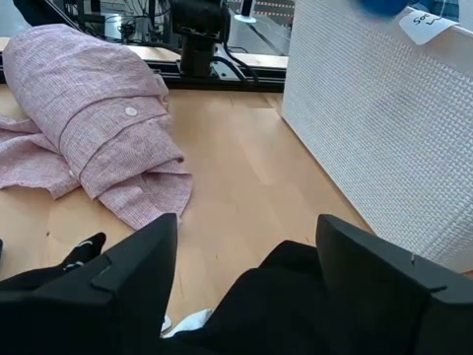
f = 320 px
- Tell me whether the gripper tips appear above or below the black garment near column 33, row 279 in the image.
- above
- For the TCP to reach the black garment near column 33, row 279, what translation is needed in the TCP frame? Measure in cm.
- 13.8 centimetres to the left, then 8.4 centimetres down, then 8.0 centimetres forward
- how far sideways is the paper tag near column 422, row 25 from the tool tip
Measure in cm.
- 15.2 centimetres to the right
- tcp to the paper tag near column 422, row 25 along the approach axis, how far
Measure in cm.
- 18.9 centimetres
